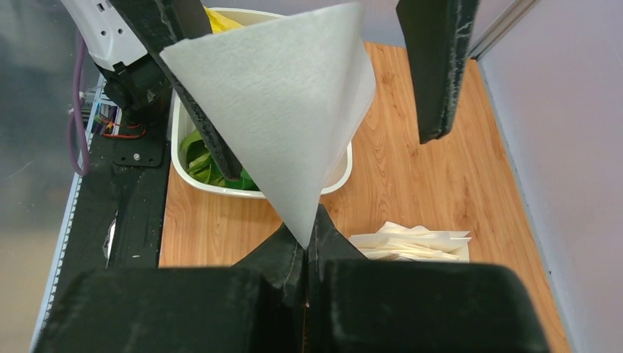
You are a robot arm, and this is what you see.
The camera sees the surface at (169, 28) at a depth of 8.2 cm.
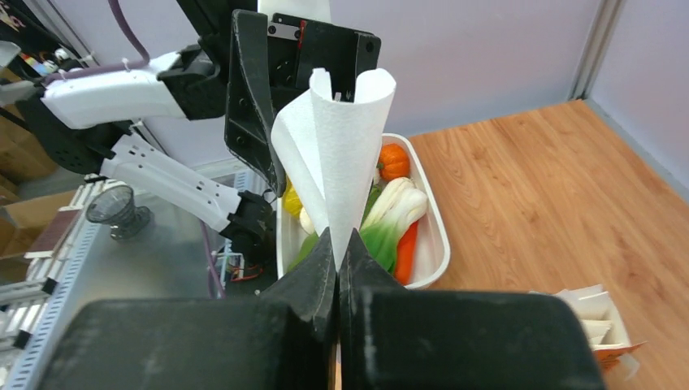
The camera sees the surface at (595, 265) at a depth of 54.9 cm.
